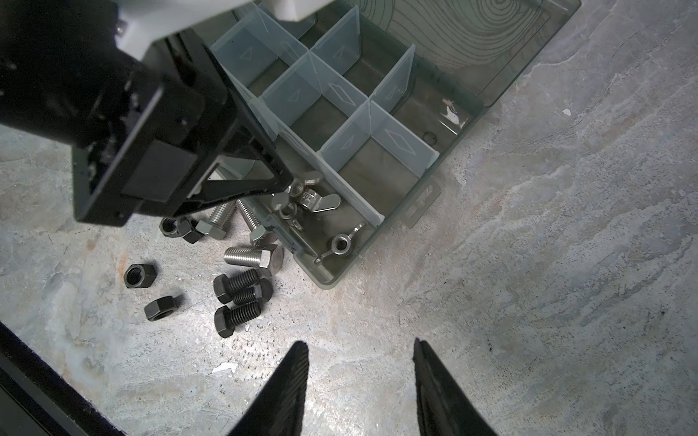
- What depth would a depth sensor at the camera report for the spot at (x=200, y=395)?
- Close to 0.211 metres.
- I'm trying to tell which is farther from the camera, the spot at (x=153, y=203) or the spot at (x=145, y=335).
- It would be the spot at (x=145, y=335).
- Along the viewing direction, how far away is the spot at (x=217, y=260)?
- Somewhere near 0.238 metres.
